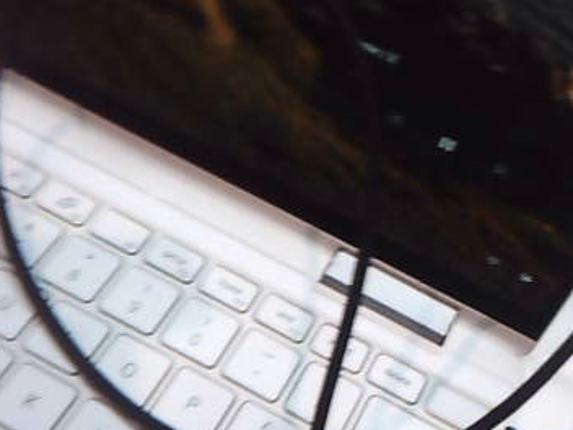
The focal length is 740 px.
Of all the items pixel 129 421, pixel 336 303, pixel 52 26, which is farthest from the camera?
pixel 52 26

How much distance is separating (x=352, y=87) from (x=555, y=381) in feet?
0.342

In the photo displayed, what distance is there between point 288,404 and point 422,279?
0.055m

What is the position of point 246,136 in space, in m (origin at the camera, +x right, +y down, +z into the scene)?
(-0.011, -0.023, 0.220)

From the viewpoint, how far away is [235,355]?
0.200 m

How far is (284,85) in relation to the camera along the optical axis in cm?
20.7

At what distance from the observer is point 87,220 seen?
22.0 cm

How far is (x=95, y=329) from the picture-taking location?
20.1cm

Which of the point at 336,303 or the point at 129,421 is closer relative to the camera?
the point at 129,421

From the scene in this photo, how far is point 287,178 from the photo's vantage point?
0.221 metres

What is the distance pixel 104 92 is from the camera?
0.773ft

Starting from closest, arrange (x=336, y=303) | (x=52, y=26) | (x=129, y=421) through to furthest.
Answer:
(x=129, y=421) < (x=336, y=303) < (x=52, y=26)

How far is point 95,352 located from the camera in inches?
7.81

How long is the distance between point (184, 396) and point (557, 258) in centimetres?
10.5

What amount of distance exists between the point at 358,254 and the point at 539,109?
6.9 centimetres

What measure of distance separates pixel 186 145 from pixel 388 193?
0.065 metres

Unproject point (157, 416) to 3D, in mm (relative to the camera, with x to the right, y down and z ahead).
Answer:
(-33, 51, 189)

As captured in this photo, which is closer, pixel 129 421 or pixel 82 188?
pixel 129 421

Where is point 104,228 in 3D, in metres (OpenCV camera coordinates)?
(-0.051, 0.004, 0.219)

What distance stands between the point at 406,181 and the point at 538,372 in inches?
2.66

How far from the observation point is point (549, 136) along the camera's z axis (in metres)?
0.180

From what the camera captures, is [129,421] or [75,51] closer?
[129,421]

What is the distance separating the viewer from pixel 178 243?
0.715 feet
